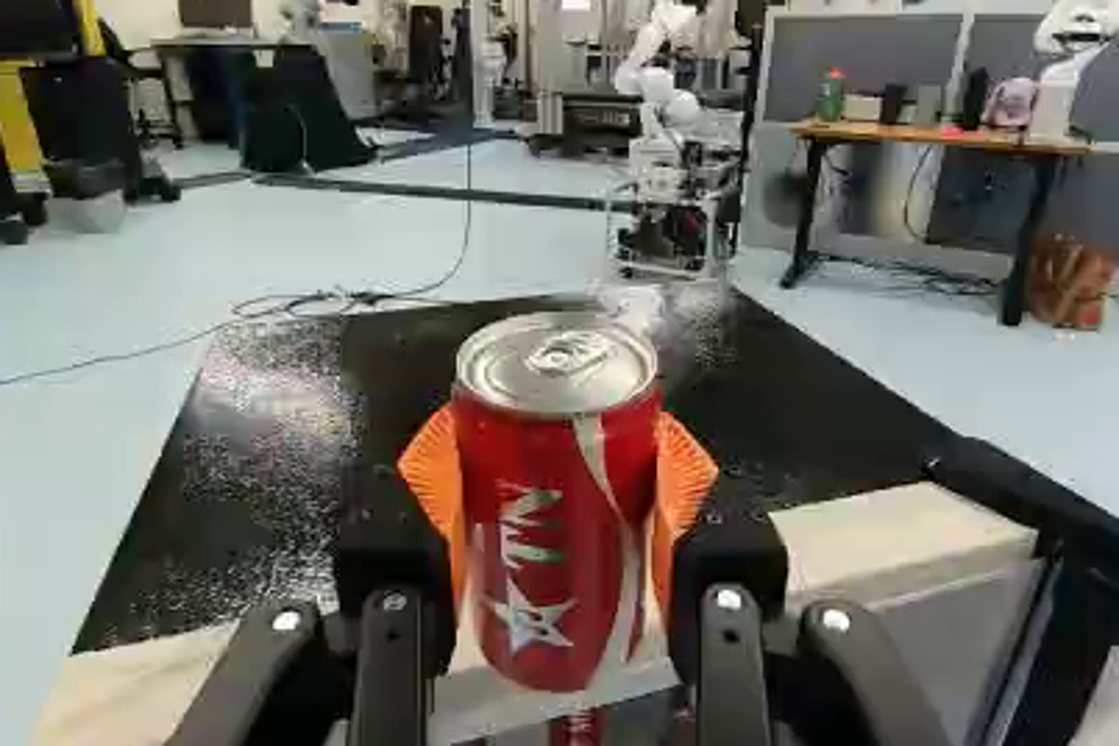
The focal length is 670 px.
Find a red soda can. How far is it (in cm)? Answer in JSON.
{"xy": [555, 391], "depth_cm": 17.0}
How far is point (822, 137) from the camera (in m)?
2.961
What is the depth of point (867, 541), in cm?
32.2
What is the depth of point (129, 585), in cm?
30.7
